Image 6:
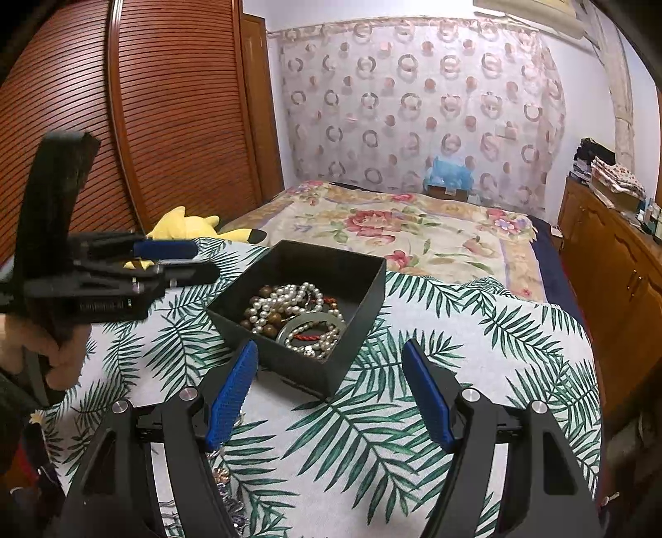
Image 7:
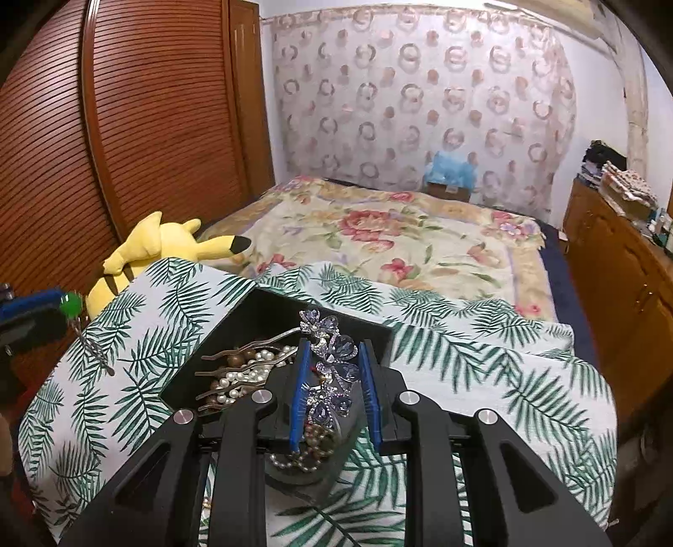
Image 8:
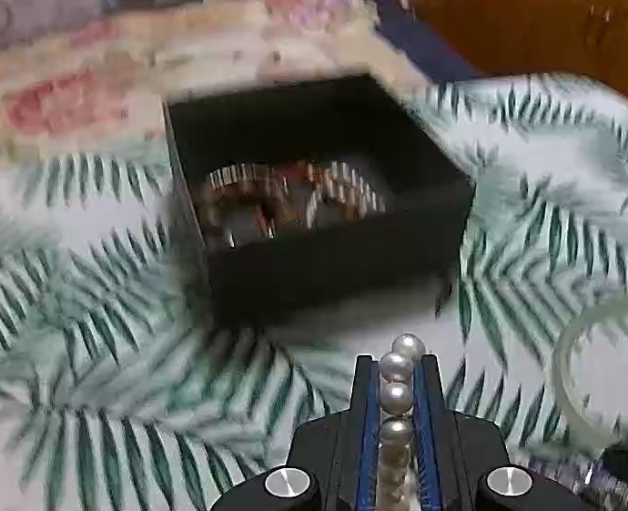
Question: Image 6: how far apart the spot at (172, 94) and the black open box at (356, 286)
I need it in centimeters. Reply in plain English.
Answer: Around 110.6 cm.

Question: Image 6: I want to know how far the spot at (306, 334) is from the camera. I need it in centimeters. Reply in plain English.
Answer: Approximately 25.0 cm.

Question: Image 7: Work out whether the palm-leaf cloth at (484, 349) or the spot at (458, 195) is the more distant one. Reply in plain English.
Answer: The more distant is the spot at (458, 195).

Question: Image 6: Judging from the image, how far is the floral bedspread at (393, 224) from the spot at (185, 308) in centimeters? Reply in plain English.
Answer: Looks like 94.1 cm.

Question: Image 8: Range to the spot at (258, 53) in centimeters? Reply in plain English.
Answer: The spot at (258, 53) sits about 117.6 cm away.

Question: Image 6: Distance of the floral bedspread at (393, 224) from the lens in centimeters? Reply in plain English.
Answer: Somewhere near 106.8 cm.

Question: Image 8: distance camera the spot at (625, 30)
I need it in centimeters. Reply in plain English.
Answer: Close to 120.4 cm.

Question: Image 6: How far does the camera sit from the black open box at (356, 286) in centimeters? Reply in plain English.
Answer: That's 26.8 cm.

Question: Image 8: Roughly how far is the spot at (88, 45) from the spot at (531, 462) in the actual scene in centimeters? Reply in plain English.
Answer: Roughly 132.4 cm.

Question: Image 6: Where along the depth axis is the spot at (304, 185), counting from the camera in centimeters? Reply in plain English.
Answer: Somewhere near 144.7 cm.

